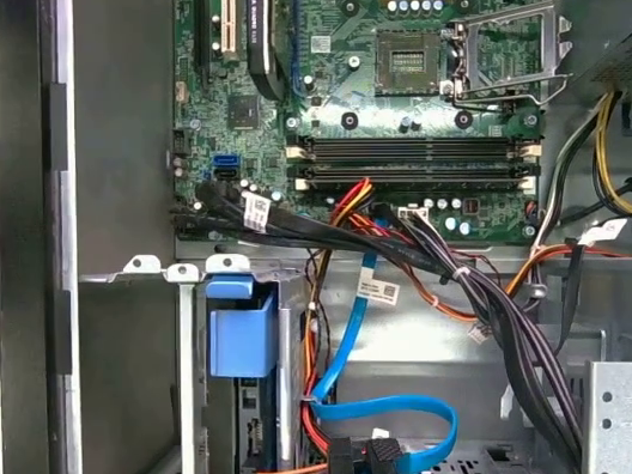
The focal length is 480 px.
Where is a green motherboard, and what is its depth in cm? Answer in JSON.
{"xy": [365, 56], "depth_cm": 31.3}
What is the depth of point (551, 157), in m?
0.315
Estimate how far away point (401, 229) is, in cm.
26.7
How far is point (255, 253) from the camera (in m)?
0.328
